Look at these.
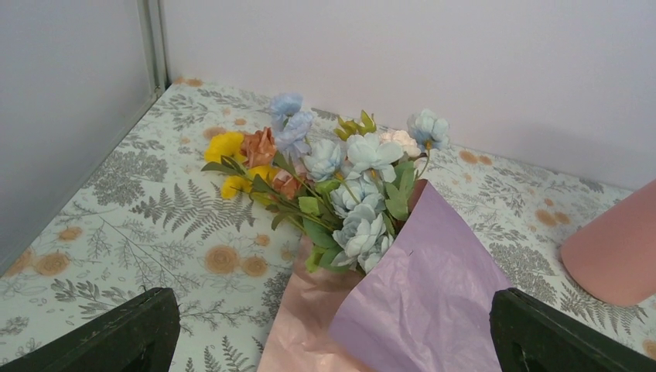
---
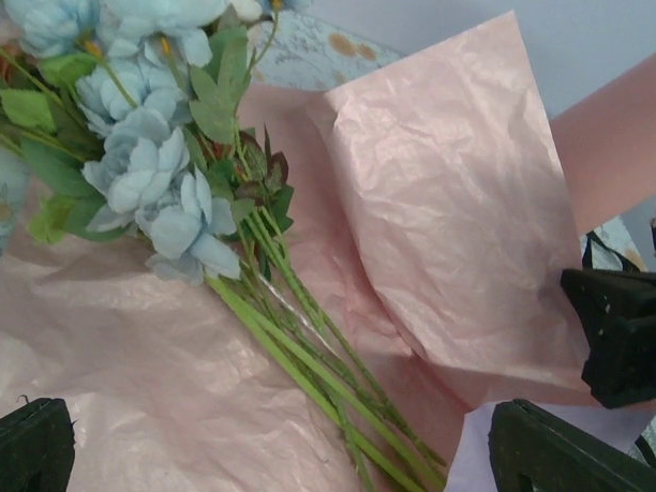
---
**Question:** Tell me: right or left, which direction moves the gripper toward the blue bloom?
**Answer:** left

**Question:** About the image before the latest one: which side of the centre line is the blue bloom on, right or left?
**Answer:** right

